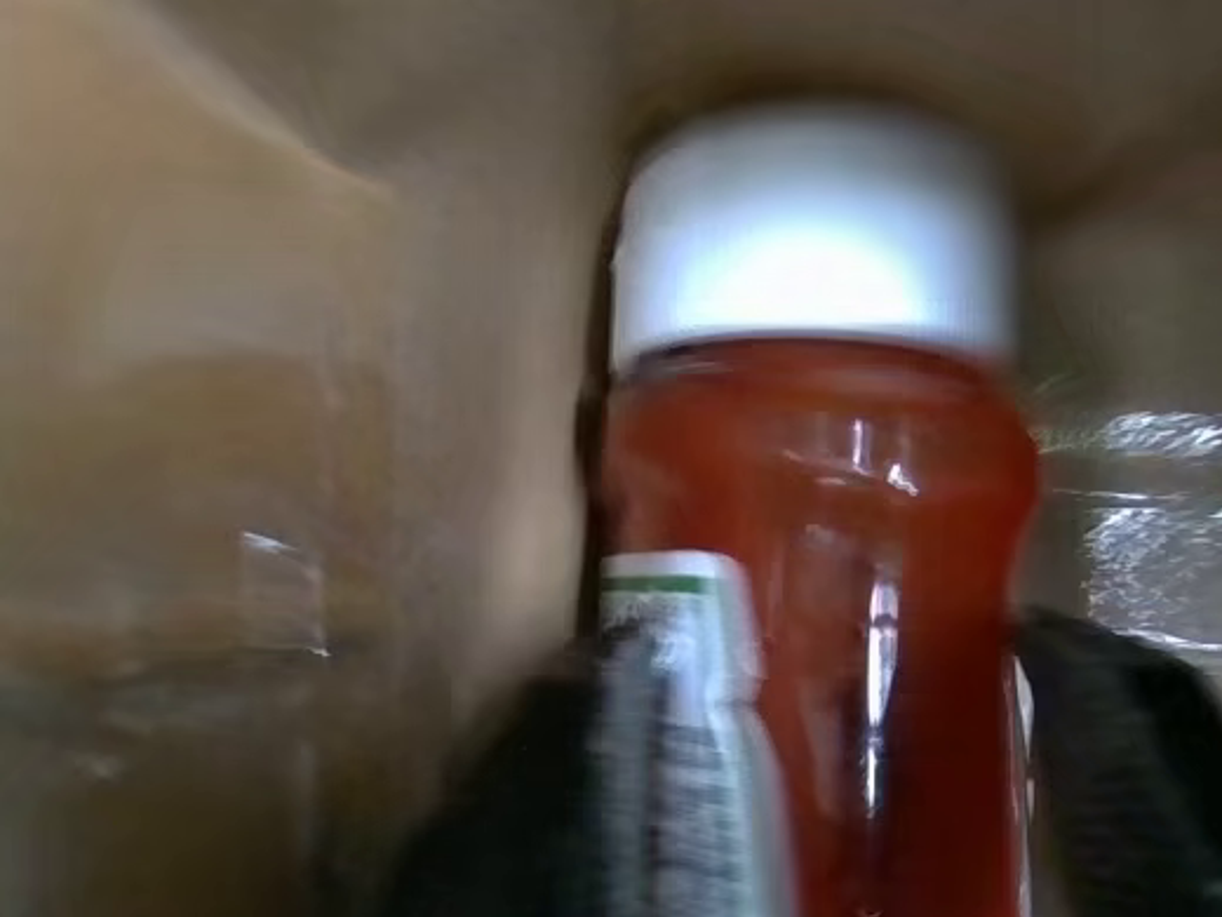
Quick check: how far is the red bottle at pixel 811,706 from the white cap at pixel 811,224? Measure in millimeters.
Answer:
Approx. 50 millimeters
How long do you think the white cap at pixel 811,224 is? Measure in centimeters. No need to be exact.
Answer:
Approx. 4 centimeters
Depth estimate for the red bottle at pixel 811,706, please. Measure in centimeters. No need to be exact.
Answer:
Approx. 9 centimeters
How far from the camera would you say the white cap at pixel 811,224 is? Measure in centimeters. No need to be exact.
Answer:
Approx. 10 centimeters
